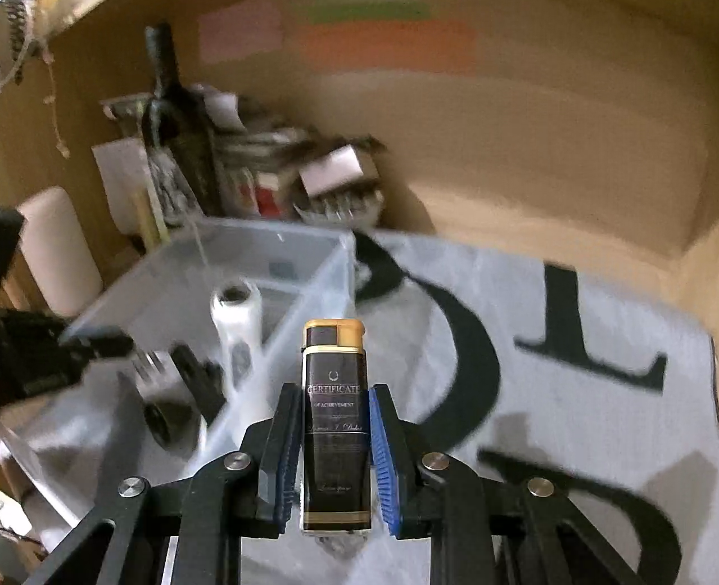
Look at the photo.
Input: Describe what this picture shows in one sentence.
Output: A black two-fingered gripper holds a dark lighter with a yellow top over a grey cloth with large black lettering, beside a translucent bin of small items, with a bottle and clutter behind it.
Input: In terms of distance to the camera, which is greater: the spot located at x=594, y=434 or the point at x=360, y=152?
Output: the point at x=360, y=152
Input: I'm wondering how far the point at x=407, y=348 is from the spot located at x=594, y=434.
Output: 16.7 centimeters
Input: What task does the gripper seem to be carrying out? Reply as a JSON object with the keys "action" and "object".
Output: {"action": "holding or grasping", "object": "lighter"}
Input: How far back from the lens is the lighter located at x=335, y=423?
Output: 10.9 centimeters
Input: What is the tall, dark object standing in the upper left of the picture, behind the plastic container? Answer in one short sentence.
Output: It is a dark glass bottle.
